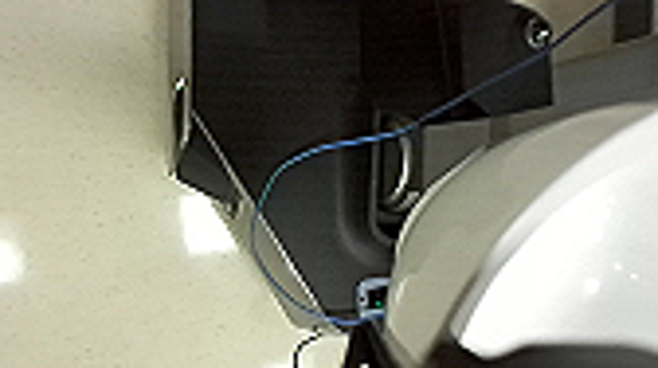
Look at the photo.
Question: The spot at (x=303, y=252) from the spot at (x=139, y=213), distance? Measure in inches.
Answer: around 16.4in

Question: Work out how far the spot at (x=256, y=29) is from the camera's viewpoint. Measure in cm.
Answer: around 44.3cm

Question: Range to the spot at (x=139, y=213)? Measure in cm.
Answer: around 68.6cm

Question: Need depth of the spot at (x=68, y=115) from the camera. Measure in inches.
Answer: around 24.9in

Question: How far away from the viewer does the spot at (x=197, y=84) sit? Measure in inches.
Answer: around 16.3in

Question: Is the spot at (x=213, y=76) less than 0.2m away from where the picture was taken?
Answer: no

